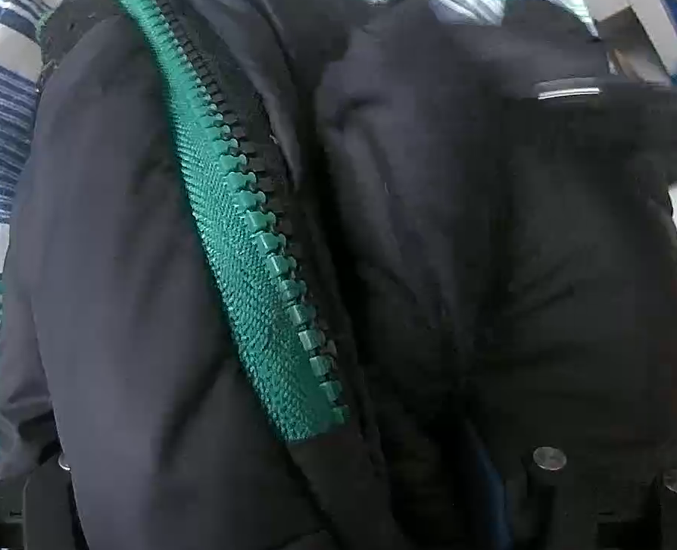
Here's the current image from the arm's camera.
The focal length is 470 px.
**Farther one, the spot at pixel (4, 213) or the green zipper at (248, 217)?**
the spot at pixel (4, 213)

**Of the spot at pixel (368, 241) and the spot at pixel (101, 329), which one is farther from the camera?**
the spot at pixel (368, 241)

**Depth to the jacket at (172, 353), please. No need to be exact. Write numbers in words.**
six centimetres

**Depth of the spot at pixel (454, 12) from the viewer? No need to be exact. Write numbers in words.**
thirty-three centimetres

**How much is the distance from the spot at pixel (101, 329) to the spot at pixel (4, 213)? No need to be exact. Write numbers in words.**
seven centimetres

